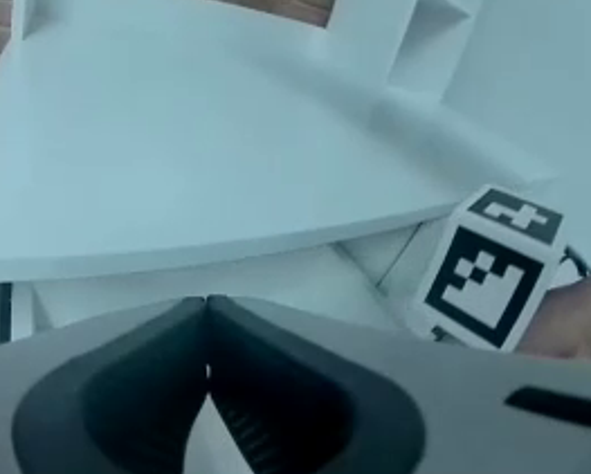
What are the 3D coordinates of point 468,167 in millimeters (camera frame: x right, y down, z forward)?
(250, -88, 477)

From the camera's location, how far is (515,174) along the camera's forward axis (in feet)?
2.287

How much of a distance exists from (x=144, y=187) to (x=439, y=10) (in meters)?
0.992

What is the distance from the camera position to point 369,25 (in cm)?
70.1

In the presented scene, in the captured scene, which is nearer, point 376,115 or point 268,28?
point 376,115

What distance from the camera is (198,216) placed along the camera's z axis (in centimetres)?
17.6

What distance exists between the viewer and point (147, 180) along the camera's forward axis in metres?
0.181

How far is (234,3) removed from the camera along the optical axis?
2.224 feet

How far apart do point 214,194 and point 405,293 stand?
0.956 feet

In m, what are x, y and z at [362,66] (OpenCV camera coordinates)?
(0.174, -0.390, 0.743)

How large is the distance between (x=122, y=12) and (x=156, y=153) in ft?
1.709

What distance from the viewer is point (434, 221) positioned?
358 mm

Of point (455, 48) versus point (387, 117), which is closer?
point (387, 117)

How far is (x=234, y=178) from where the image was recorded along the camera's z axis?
8.64 inches

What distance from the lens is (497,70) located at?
996 mm

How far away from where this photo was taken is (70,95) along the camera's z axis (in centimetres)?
22.1

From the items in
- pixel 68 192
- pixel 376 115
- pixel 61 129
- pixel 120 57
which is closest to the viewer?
pixel 68 192

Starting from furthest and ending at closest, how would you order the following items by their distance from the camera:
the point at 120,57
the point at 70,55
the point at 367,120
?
the point at 367,120 > the point at 120,57 > the point at 70,55

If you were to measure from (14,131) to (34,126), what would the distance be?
0.015 meters

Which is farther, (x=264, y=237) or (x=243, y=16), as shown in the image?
(x=243, y=16)

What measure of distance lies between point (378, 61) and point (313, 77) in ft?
0.753

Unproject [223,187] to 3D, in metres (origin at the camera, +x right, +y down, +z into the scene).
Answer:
(-0.044, -0.030, 0.206)

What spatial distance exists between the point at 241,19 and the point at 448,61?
0.583m
